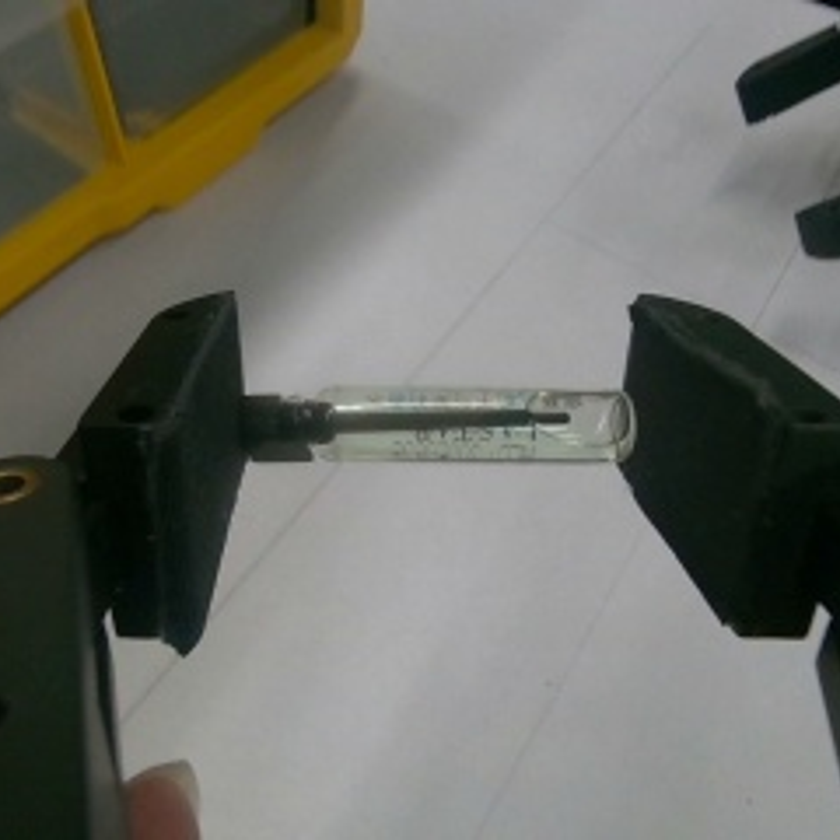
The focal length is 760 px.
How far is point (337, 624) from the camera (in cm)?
22.1
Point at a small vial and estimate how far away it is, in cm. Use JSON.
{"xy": [365, 425], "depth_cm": 9.2}
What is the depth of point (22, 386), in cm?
25.7
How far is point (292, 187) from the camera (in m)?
0.317
